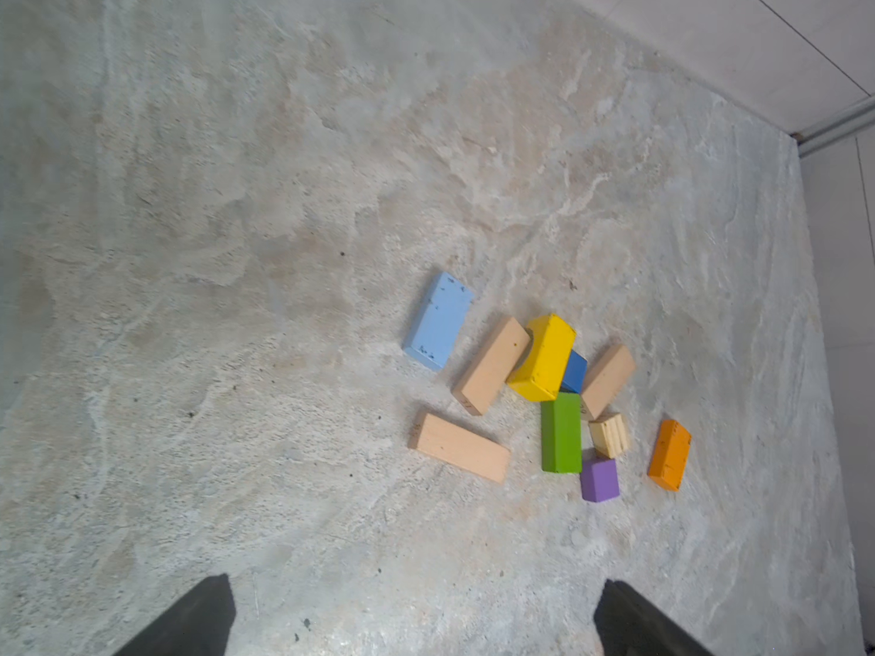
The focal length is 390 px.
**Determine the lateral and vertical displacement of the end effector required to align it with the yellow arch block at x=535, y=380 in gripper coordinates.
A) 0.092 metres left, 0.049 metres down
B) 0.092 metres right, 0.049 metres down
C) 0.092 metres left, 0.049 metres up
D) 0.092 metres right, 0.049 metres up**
B

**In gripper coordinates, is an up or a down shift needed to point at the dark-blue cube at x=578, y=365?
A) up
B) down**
B

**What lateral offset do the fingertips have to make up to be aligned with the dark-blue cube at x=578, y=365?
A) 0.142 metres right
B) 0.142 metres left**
A

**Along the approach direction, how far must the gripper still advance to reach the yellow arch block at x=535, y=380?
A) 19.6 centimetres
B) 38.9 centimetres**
A

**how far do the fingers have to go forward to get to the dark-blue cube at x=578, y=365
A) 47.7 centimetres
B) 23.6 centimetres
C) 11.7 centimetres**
B

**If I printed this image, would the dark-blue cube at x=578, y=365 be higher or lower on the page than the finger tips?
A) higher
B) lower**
A

